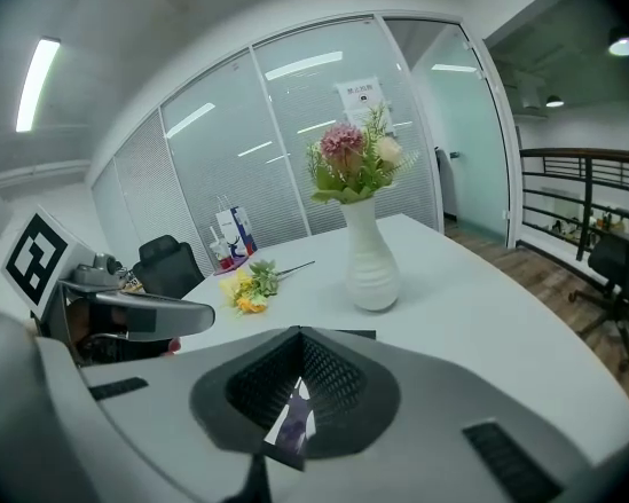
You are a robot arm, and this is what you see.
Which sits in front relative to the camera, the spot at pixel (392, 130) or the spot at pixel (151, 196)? the spot at pixel (392, 130)
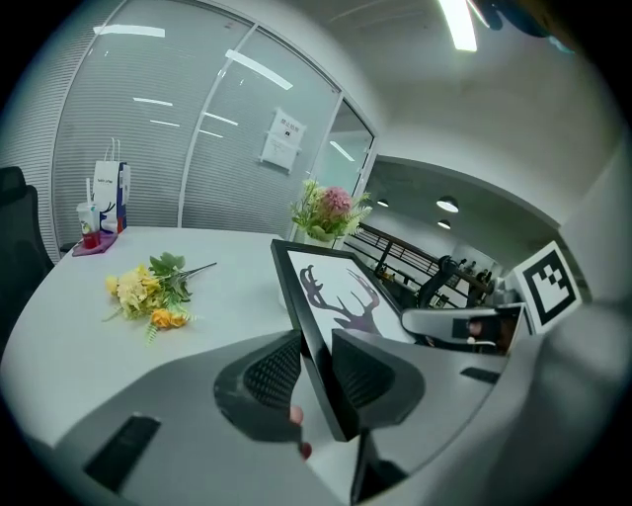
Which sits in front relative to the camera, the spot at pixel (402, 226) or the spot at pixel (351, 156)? the spot at pixel (351, 156)
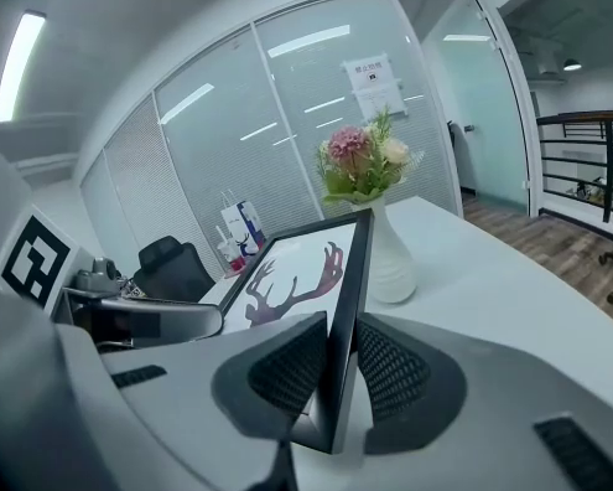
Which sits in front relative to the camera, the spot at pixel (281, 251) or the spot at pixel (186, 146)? the spot at pixel (281, 251)
